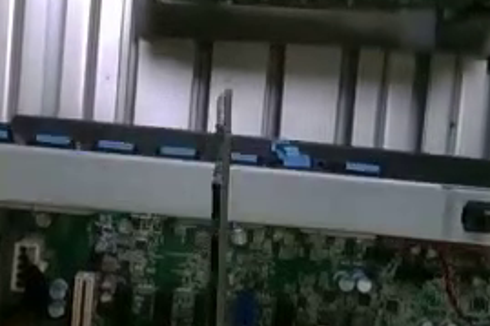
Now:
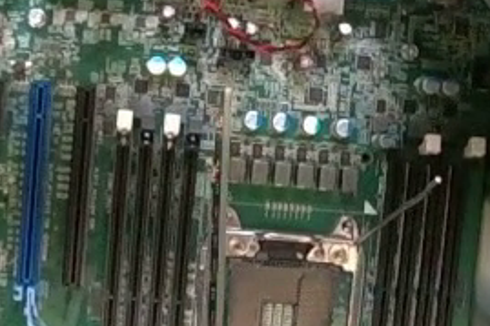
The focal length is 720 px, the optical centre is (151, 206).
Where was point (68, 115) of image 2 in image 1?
[264, 321]
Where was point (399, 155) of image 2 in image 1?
out of view
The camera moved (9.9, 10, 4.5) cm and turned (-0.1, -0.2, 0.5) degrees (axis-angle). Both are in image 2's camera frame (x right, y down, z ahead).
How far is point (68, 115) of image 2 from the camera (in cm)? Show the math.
Match in image 1: (264, 321)
Lens distortion: small
Corrected for the turn = (264, 321) rotated by (0.1, 0.2, -0.5) degrees = (268, 319)
Disparity in y = 319 − 115 = 204 px
Pixels from centre = 319 − 206 = 113 px
Depth = (focal length × move down − pixels from centre × move ahead) ÷ disparity = (720 × 10 − 113 × 4.5) ÷ 204 = (7200 − 508.5) ÷ 204 = 6691.5 ÷ 204 = 32.8 cm
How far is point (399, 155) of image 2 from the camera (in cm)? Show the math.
Match in image 1: out of view, so can't triangulate
Estimated depth ≈ 33.0 cm
